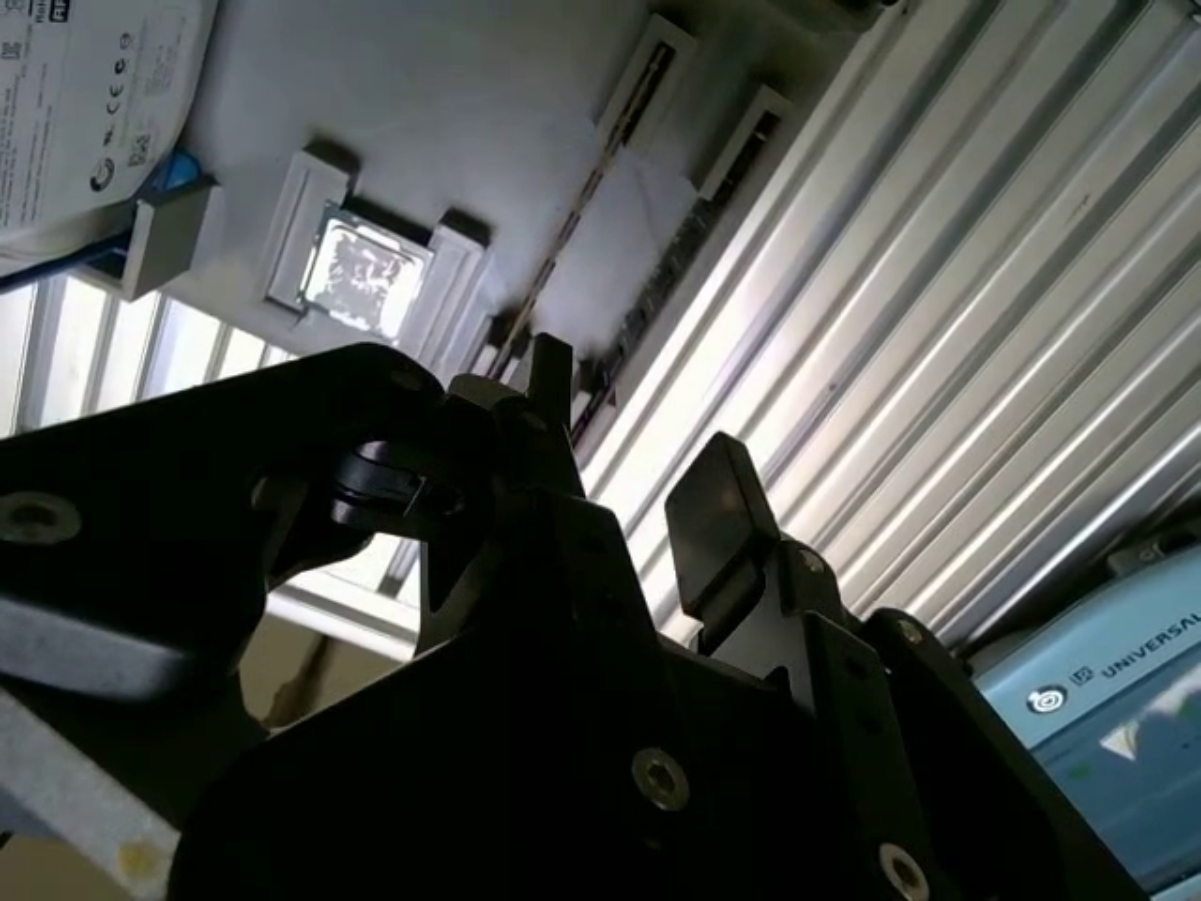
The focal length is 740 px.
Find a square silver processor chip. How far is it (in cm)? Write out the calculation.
Pixel: (364, 276)
Edge pixels: (312, 252), (413, 298)
Span in the image = √((413 − 312)² + (298 − 252)²) = 111 px
Real span ≈ 3.5 cm
Depth = focal length × real span ÷ span in the image = 740 × 3.5 ÷ 111 = 23.3 cm
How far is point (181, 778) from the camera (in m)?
0.058
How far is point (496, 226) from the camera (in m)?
0.251
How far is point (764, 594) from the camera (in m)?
0.115
